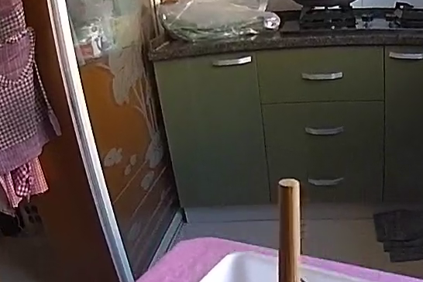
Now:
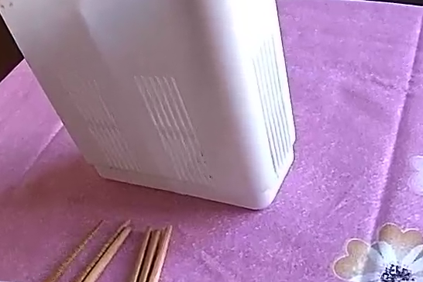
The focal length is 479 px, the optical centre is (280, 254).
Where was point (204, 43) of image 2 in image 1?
out of view
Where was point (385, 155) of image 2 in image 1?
out of view
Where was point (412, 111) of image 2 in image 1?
out of view
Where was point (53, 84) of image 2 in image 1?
out of view
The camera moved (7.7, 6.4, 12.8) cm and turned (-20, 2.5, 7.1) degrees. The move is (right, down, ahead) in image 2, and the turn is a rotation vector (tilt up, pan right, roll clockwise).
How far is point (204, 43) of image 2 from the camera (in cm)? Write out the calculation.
In image 1: out of view, so can't triangulate
Depth by eye ≈ 17.7 cm
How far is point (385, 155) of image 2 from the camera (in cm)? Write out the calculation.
In image 1: out of view, so can't triangulate
Depth by eye ≈ 28.5 cm
